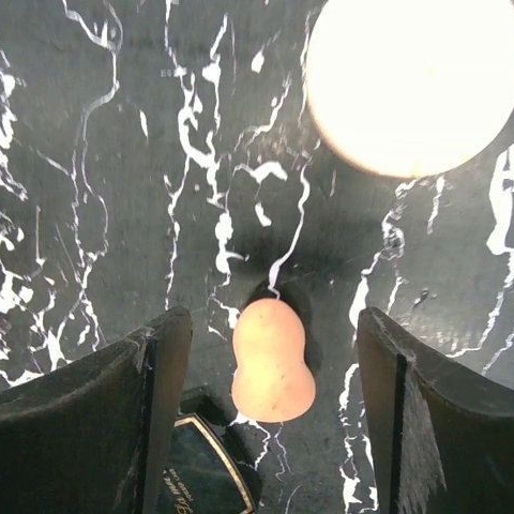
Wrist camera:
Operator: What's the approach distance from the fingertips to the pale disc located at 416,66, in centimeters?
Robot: 10cm
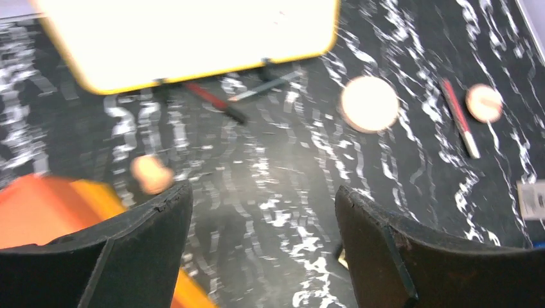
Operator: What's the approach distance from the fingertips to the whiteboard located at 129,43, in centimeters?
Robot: 25cm
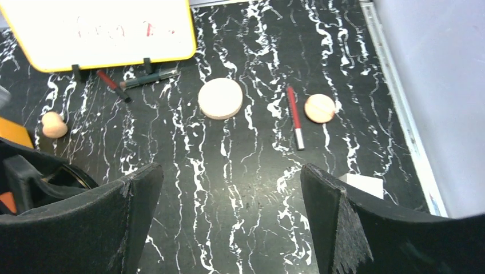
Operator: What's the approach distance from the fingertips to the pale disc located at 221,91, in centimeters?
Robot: 31cm
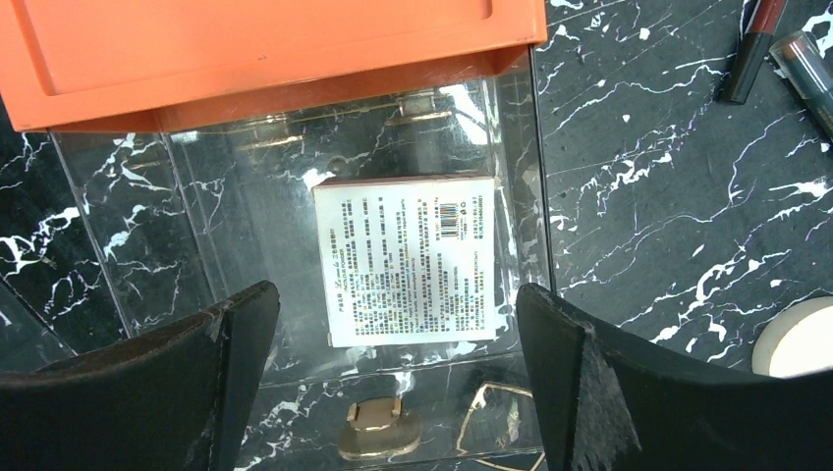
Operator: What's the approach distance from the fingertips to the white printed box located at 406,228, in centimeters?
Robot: 4cm
